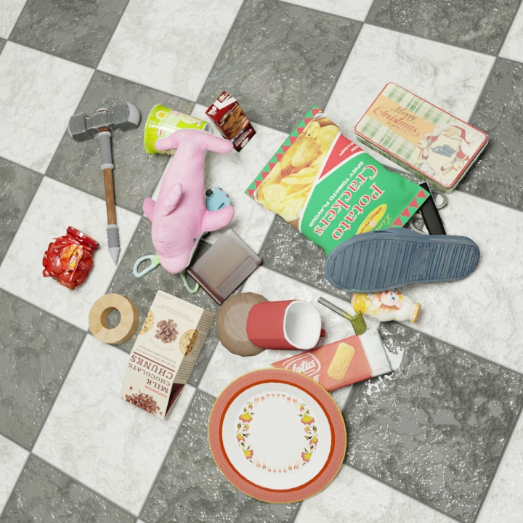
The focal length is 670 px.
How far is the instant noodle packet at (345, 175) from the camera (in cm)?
114.9
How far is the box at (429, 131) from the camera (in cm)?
115.4
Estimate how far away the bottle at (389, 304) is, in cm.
110.4
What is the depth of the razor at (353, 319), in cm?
112.6
